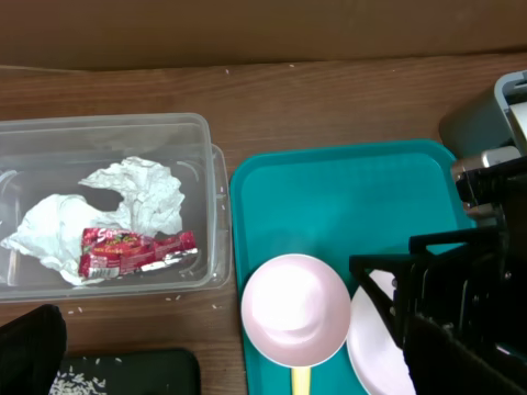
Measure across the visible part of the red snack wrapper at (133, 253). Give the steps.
True span ≈ 13.1 cm
Edges: (82, 253), (195, 253)
Apparent span = 195 - 82 = 113 px
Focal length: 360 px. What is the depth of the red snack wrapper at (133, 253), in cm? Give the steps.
Depth = focal length · true span / apparent span = 360 · 13.1 / 113 = 41.7 cm
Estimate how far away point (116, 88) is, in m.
0.512
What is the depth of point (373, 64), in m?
0.525
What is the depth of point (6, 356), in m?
0.072
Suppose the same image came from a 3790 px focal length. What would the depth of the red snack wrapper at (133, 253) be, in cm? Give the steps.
Depth = focal length · true span / apparent span = 3790 · 13.1 / 113 = 439.4 cm
